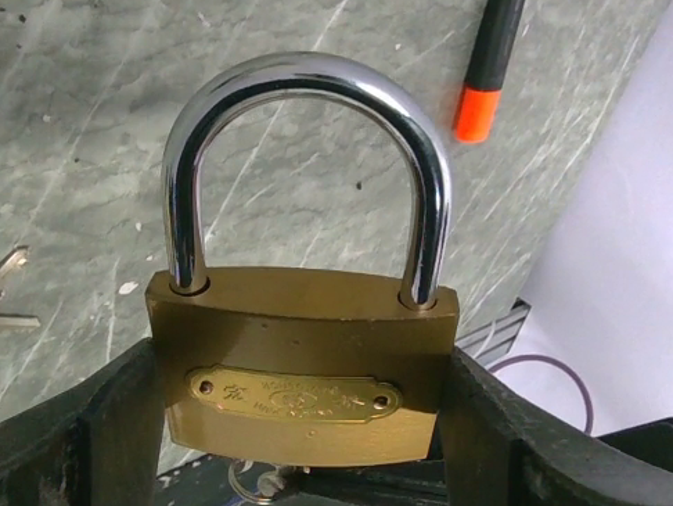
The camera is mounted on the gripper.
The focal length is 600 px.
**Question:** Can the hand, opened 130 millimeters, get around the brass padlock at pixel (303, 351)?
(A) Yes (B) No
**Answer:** (A) Yes

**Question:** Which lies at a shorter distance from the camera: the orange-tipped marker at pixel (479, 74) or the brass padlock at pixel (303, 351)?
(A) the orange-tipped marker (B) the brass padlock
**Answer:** (B) the brass padlock

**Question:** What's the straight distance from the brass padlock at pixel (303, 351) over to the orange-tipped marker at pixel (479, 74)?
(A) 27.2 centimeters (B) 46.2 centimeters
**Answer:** (A) 27.2 centimeters

